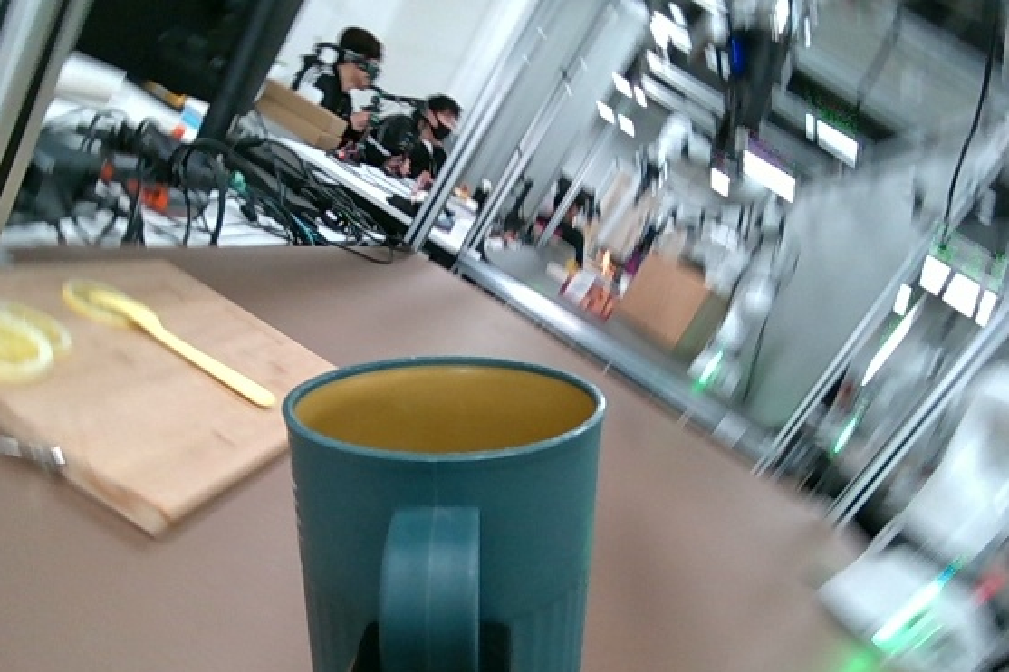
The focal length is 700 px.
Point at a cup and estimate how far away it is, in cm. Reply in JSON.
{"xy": [444, 471], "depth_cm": 14.3}
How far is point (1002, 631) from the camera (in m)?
0.893
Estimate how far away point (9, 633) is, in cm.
27.7
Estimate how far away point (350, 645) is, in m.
0.164
